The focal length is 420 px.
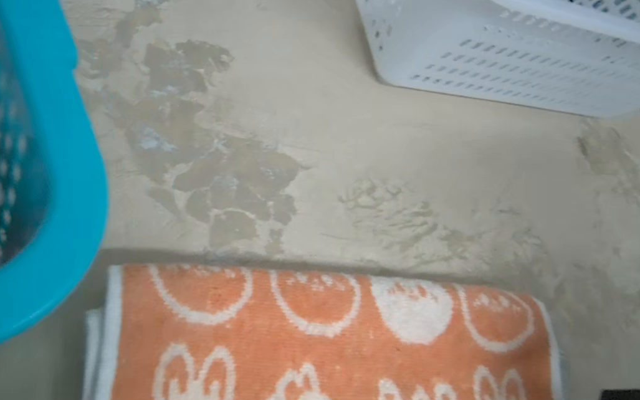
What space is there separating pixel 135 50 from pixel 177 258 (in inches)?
5.01

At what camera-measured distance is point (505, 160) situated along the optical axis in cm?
38.3

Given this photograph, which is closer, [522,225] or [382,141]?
[382,141]

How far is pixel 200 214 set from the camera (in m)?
0.222

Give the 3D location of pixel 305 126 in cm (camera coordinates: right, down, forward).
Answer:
(-1.3, -4.5, 28.8)

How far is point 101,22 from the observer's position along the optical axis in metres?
0.243

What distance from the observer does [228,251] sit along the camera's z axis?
0.729ft

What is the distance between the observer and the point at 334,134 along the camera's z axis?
0.299 m

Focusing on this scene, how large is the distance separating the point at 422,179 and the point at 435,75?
0.072 meters

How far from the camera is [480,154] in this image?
37.0 cm

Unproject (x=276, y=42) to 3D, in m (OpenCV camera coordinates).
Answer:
(-0.035, -0.105, 0.311)

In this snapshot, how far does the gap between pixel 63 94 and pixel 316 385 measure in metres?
0.166

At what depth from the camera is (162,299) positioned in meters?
0.171

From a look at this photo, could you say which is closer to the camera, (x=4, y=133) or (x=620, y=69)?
(x=4, y=133)

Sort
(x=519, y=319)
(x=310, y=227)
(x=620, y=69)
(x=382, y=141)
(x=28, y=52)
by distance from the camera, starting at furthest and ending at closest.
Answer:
(x=620, y=69) > (x=382, y=141) > (x=519, y=319) > (x=310, y=227) > (x=28, y=52)

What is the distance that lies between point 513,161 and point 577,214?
0.067 m

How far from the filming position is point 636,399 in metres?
0.271

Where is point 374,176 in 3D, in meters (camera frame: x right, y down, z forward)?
(0.033, -0.014, 0.300)

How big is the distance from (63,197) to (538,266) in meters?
0.337

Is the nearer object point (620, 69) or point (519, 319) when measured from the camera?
point (519, 319)

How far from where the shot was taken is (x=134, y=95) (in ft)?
0.761

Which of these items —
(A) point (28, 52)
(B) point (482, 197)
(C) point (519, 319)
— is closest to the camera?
(A) point (28, 52)

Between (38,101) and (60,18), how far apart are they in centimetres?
2.8
